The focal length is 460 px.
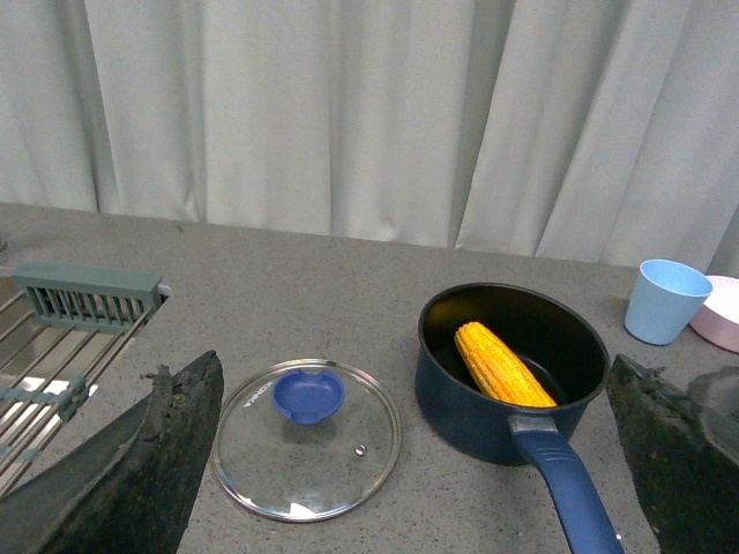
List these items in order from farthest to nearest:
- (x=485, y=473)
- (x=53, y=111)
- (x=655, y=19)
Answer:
(x=53, y=111) > (x=655, y=19) > (x=485, y=473)

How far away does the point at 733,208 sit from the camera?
649 millimetres

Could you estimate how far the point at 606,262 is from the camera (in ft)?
2.37

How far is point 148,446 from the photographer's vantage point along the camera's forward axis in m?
0.07

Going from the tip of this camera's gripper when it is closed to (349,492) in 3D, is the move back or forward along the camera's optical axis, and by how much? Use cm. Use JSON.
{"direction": "forward", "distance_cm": 27.2}

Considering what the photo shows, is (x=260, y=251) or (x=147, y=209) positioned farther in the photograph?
(x=147, y=209)

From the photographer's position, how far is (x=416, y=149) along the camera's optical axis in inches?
25.28

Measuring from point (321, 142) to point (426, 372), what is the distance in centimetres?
38.5

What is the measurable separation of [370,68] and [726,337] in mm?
552

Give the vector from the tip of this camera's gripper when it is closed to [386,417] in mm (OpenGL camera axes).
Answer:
(6, -109, -339)

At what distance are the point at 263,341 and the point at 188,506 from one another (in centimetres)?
44.7

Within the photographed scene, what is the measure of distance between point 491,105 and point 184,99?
42.9 cm

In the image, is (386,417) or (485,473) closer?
(485,473)

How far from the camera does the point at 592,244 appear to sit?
0.70 metres

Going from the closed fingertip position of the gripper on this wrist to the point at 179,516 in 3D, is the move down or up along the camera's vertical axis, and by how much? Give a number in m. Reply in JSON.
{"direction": "down", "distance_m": 0.023}

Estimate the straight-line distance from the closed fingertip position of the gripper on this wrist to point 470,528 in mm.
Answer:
313

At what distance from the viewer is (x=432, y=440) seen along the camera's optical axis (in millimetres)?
422

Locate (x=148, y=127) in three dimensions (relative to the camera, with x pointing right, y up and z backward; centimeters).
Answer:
(-32.4, 23.0, -67.1)

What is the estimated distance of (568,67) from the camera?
1.893 ft

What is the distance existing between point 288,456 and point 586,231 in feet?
1.77

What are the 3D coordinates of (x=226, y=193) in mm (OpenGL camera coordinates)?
(-222, 142, -719)

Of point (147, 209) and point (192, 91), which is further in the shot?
point (147, 209)

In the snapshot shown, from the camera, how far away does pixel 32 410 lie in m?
0.50

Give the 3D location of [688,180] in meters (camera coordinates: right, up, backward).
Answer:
(0.446, 0.144, -0.636)

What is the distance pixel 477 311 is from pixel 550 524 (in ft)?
0.69

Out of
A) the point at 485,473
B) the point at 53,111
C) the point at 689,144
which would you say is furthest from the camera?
the point at 53,111

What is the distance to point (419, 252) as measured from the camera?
2.332 ft
